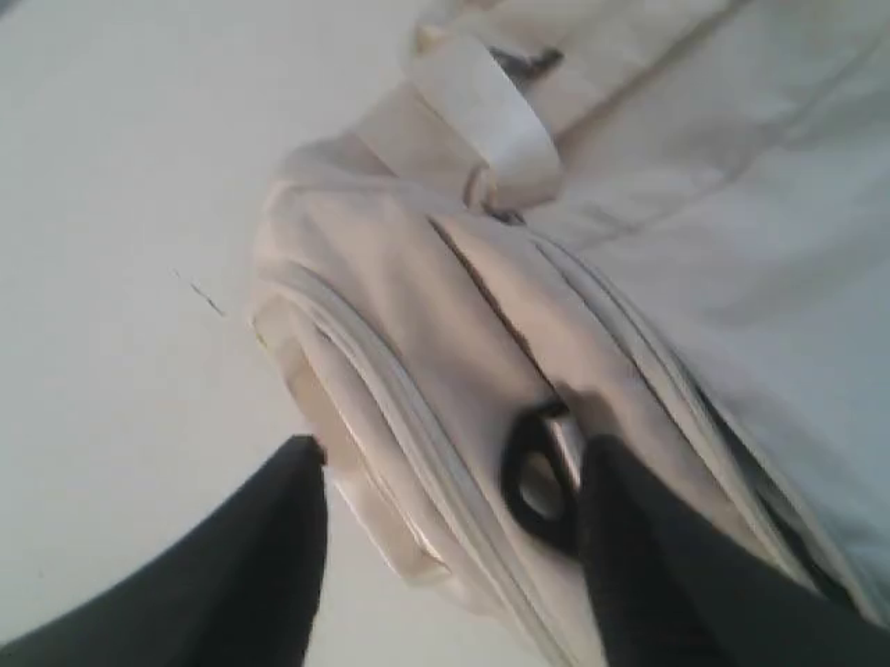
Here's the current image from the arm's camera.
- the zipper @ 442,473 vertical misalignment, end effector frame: 2 inches down
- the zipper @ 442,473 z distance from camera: 8 inches
